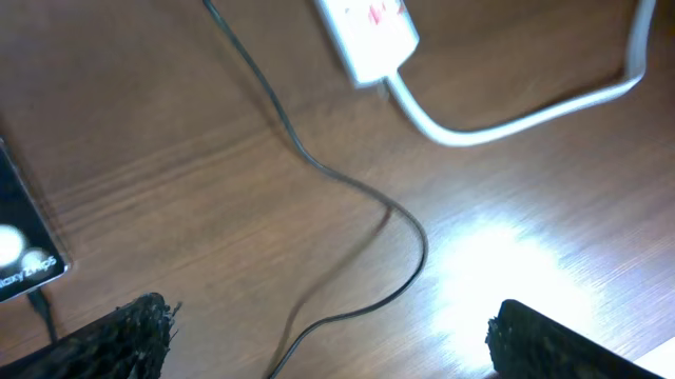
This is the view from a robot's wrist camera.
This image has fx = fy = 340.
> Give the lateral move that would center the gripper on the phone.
25.8 cm to the left.
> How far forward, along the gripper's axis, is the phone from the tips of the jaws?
16.3 cm from the fingertips.
